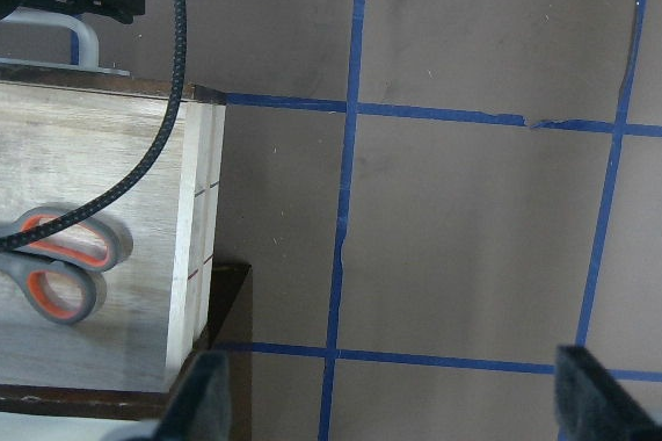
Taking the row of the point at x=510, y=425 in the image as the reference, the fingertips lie above it.
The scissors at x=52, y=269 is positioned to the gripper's left.
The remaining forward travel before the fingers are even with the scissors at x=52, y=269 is 20 cm.
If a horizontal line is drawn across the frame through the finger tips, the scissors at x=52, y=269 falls above it.
